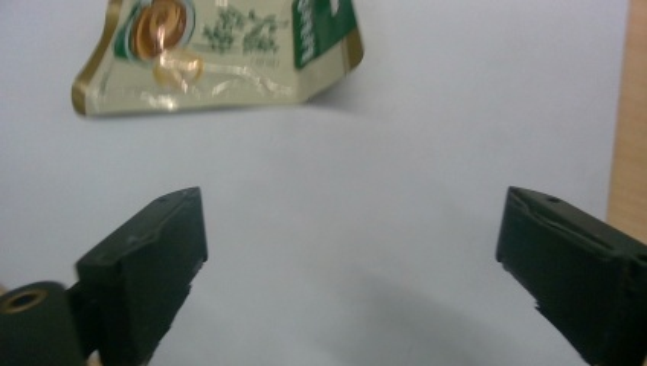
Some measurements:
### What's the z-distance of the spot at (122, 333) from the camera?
0.061 metres

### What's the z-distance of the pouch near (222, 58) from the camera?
0.207 metres

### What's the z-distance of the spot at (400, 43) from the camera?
0.228 metres

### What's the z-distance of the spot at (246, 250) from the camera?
0.158 metres

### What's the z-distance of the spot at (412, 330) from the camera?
0.140 metres

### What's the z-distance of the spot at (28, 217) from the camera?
0.168 metres

